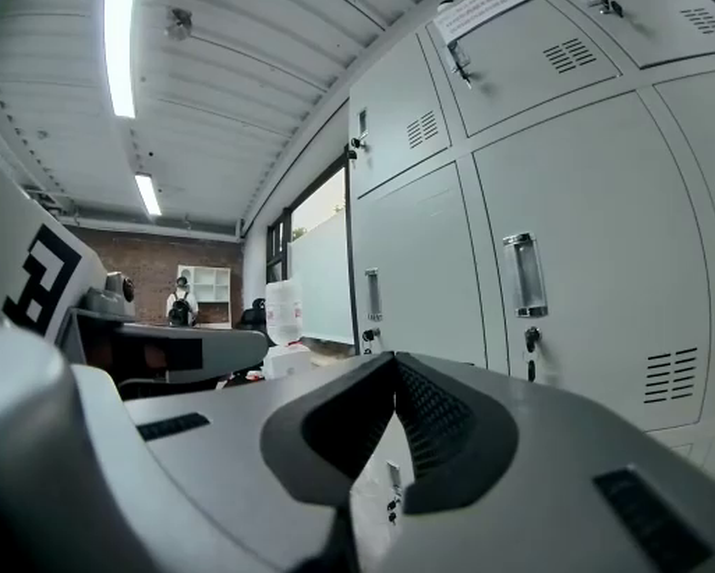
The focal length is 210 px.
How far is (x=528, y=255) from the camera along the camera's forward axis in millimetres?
208

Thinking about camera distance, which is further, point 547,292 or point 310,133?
point 310,133

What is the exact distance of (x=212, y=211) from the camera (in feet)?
12.05

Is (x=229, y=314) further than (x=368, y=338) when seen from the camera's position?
Yes

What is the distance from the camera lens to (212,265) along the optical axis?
4.08 meters

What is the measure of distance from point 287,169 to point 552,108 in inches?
106.54

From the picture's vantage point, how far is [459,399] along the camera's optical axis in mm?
63

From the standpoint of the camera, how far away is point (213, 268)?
4056 millimetres

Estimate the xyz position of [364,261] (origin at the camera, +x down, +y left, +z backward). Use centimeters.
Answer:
(-5.6, -1.5, -46.9)

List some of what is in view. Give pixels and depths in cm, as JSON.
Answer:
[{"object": "door handle", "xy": [523, 273], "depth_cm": 21.6}]

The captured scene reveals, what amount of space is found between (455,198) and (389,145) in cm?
22.1

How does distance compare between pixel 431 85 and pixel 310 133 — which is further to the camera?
pixel 310 133

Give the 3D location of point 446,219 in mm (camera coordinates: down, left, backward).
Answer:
(-105, -140, -301)

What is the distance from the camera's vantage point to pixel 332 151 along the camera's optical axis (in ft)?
6.26

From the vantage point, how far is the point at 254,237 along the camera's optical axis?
12.703ft

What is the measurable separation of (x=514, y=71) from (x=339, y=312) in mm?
1989

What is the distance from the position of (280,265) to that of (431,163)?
3502 mm

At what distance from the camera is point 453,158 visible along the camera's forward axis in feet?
0.92
